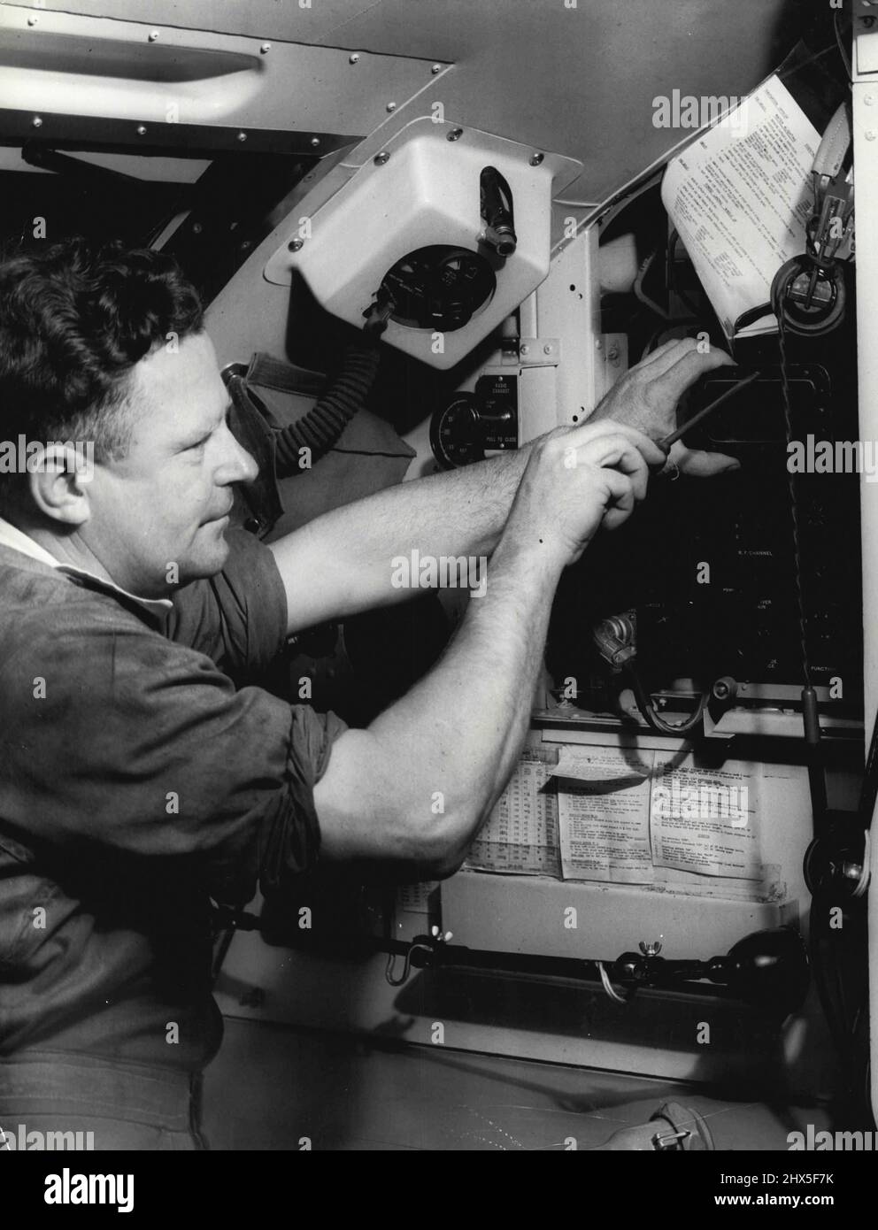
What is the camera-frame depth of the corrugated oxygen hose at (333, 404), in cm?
209.4
